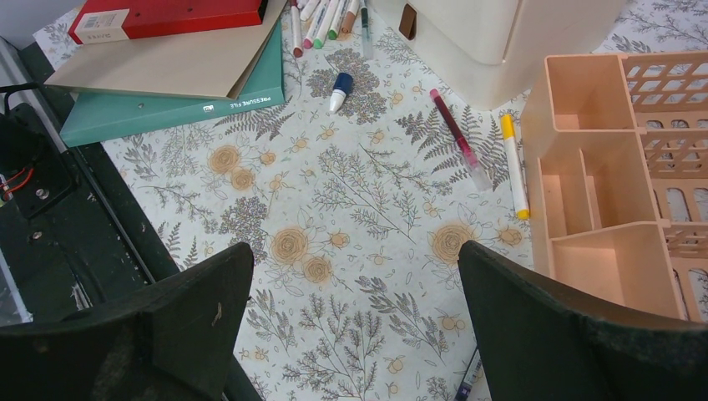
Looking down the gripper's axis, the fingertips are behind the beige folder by 37 centimetres.
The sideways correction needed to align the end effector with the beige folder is 21 centimetres left.
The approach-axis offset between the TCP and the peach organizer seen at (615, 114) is 19 centimetres.
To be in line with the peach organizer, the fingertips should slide 23 centimetres right.
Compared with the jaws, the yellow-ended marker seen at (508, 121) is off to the right.
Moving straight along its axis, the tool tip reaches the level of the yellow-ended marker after 24 centimetres.
